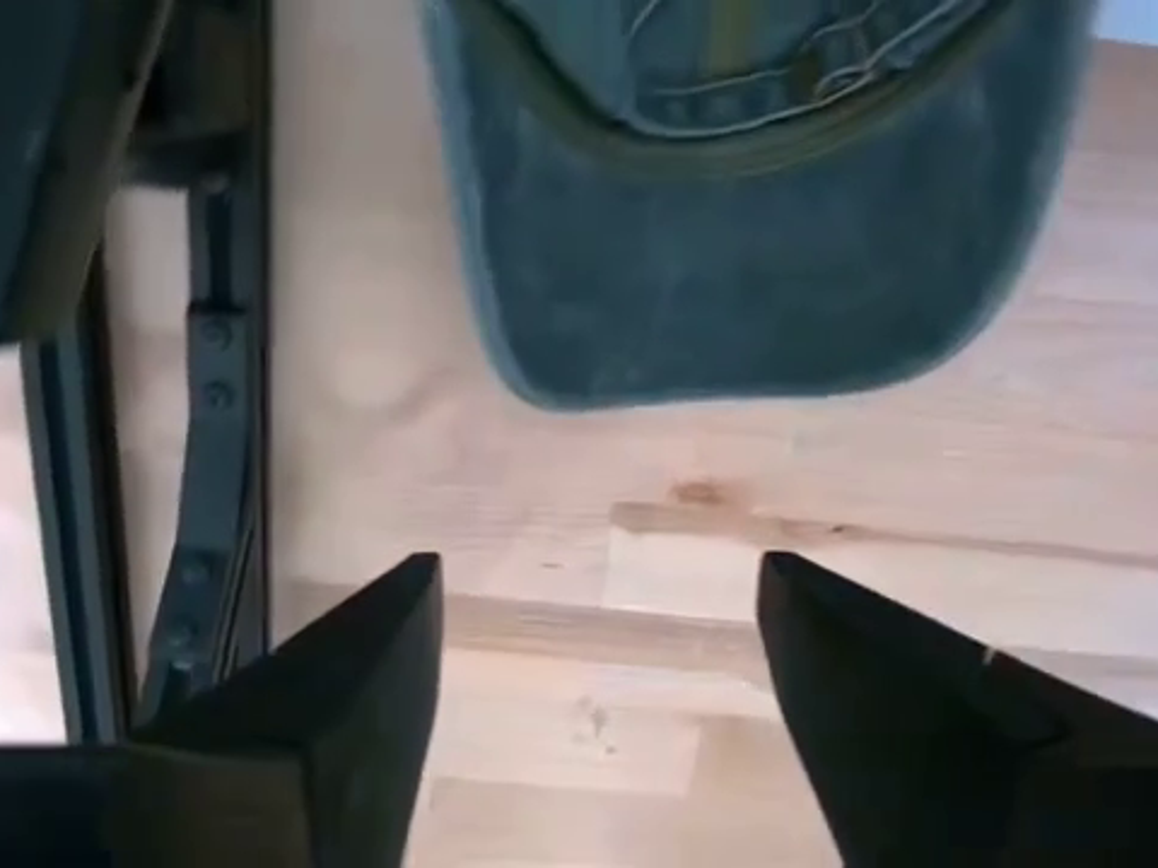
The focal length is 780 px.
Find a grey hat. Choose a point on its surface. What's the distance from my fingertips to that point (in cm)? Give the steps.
Where the fingertips would meet: pixel (597, 579), depth ≈ 11.0 cm
Grey hat: pixel (751, 169), depth ≈ 23.4 cm
Forward = object depth − fingertip depth = 23.4 − 11.0 = 12.4 cm
Right of the fingertips ≈ 5.8 cm
Down from the fingertips ≈ -10.1 cm
Total distance = √(forward² + right² + down²) = √(12.4² + 5.8² + (-10.1)²) = 17.0 cm
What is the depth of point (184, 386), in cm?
26.6
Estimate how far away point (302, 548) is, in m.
0.293
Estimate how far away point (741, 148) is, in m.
0.231
